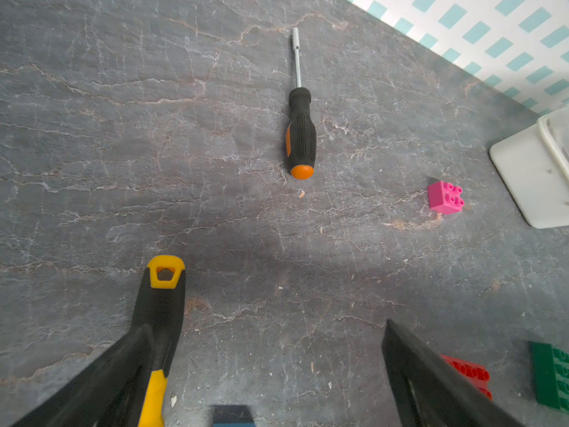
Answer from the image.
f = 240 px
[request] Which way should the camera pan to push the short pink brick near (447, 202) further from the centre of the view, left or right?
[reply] left
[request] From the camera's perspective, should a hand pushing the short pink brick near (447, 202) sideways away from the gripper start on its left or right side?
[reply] left
